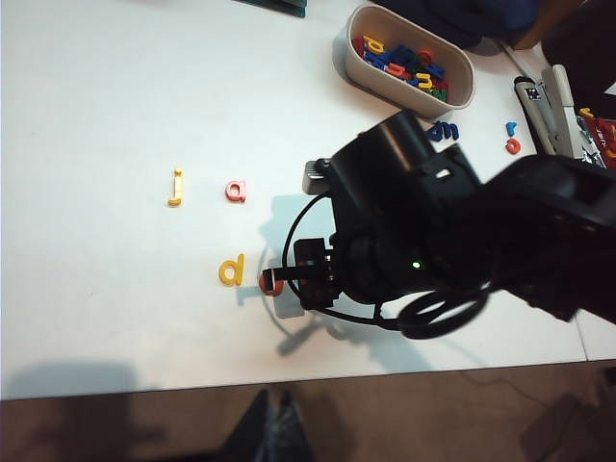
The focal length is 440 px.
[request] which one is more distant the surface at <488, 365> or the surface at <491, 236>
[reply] the surface at <488, 365>
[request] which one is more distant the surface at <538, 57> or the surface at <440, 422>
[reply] the surface at <440, 422>
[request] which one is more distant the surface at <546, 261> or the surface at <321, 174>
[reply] the surface at <321, 174>
